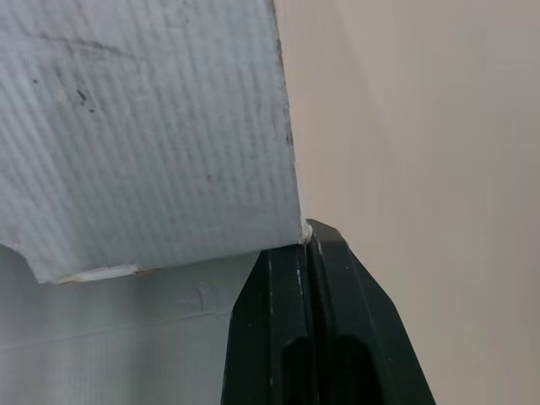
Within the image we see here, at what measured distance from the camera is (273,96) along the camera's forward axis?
2.28 inches

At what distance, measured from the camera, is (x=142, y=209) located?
0.06 m

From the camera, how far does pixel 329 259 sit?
0.218 feet

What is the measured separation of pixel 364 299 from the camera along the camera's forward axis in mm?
62

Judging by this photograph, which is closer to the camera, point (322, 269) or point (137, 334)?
point (322, 269)

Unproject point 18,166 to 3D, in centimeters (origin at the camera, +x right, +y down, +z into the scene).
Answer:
(-4.4, -0.6, 5.7)

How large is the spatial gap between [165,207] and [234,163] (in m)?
0.01

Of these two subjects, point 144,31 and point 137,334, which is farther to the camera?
point 137,334

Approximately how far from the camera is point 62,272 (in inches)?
2.45

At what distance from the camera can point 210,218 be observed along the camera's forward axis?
63 mm

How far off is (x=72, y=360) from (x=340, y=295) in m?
0.10

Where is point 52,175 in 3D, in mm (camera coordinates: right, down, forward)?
(-38, -5, 58)

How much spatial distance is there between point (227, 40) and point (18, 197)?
0.150 ft

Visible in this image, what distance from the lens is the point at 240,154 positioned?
6.0cm

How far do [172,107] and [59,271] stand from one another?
0.04 m

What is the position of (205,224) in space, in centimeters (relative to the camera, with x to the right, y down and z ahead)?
(-1.2, 0.4, 6.3)

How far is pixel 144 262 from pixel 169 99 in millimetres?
31

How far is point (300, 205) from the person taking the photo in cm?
6.5

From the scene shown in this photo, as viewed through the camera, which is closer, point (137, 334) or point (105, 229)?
point (105, 229)

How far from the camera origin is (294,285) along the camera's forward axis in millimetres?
63

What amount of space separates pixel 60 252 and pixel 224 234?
30 mm
